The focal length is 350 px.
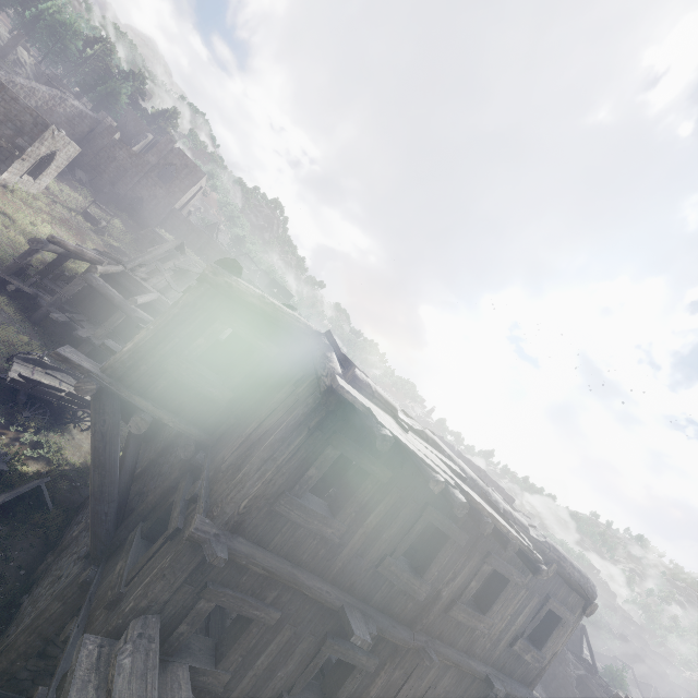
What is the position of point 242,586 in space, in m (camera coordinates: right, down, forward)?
(-1.57, 3.50, 5.16)

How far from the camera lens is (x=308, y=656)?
19.2 ft

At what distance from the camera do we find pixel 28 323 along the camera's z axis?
15336 millimetres

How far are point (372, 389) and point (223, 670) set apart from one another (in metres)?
4.77

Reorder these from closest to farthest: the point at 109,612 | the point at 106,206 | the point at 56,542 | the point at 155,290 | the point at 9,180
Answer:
the point at 109,612 → the point at 56,542 → the point at 155,290 → the point at 9,180 → the point at 106,206

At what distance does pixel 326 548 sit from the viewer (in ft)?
18.4

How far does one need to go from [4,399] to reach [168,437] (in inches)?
275

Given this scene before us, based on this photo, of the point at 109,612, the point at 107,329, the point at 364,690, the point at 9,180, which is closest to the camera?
the point at 109,612

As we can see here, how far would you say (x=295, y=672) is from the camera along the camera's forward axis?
5793 mm

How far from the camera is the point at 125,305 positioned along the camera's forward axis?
1697 cm

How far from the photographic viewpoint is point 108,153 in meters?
42.4

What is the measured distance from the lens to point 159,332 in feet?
20.2

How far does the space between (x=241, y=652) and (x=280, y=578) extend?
1.40 meters

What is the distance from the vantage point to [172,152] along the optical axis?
146 ft

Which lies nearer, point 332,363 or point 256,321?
point 332,363

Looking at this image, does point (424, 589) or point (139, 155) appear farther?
point (139, 155)

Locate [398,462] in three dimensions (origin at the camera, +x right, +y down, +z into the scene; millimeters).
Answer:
(828, 1901, 5820)

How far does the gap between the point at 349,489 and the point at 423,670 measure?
4348mm

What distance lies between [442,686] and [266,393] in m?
6.98

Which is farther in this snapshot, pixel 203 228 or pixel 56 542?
pixel 203 228

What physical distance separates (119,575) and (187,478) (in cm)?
162

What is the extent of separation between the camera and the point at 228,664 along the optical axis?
207 inches

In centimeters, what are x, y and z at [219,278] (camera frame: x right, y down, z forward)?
(-234, -128, 633)
